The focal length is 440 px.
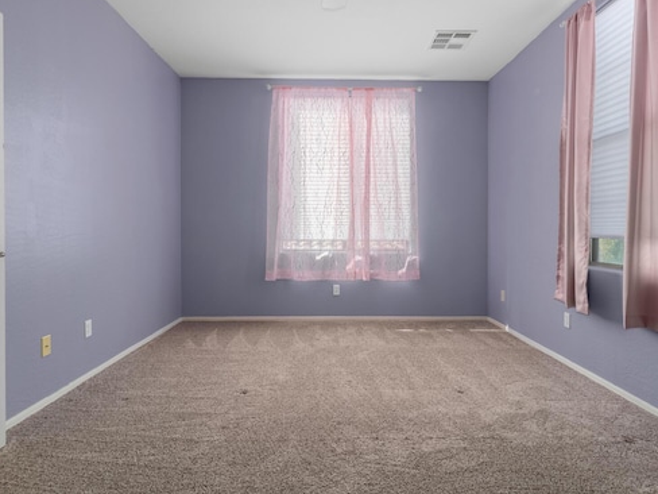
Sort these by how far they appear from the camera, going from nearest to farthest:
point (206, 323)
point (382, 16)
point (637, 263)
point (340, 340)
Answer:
point (637, 263) → point (382, 16) → point (340, 340) → point (206, 323)

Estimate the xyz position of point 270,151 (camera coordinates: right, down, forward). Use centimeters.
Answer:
(-62, -101, 459)

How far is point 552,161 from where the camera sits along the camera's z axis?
11.1 feet

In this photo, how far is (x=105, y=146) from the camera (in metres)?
3.14

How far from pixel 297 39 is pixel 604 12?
2.25m

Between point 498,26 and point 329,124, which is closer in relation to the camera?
point 498,26

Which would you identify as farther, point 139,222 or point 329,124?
point 329,124

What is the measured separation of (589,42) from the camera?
2.73m

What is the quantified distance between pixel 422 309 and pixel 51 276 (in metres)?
3.48

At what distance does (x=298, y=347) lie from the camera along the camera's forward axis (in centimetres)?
370

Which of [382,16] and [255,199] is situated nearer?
[382,16]

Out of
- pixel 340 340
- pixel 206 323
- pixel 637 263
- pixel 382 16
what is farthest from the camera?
pixel 206 323

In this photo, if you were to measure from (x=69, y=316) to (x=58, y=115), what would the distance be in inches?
47.5

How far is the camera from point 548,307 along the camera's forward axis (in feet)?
11.4

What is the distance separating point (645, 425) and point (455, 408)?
0.92 m

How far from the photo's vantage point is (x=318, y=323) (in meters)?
4.59

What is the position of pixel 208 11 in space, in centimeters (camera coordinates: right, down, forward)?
(-89, -173, 318)

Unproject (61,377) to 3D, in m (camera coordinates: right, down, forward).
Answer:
(-1.58, 0.77, 2.63)

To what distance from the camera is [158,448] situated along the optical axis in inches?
78.3

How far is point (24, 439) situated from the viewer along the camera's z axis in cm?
208

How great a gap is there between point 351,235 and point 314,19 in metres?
2.09

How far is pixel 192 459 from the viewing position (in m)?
1.89

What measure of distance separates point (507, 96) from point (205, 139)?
3.12m
